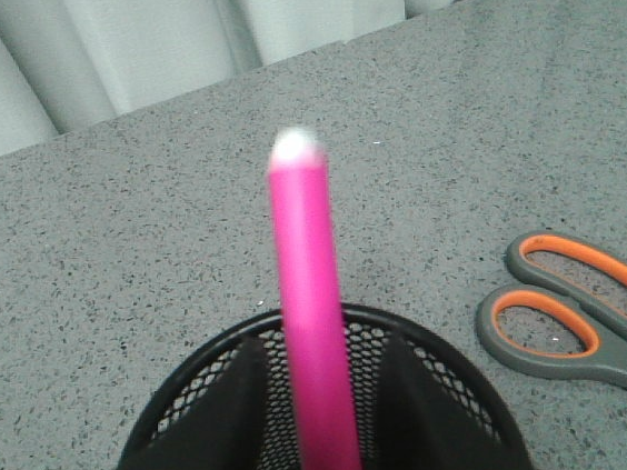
Q: Let me know the depth of the point at (352, 373). In cm, please. Format: JSON
A: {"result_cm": 15.6}
Q: Let me know the depth of the point at (95, 133). In cm, please. Format: JSON
A: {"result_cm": 37.2}
Q: Let me know the depth of the point at (476, 17). In cm, please. Format: JSON
A: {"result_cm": 43.8}
Q: Let me know the depth of the point at (229, 58). In cm, please. Format: JSON
A: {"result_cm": 40.9}
Q: Let me know the depth of the point at (21, 20). In cm, please. Format: JSON
A: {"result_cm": 34.0}
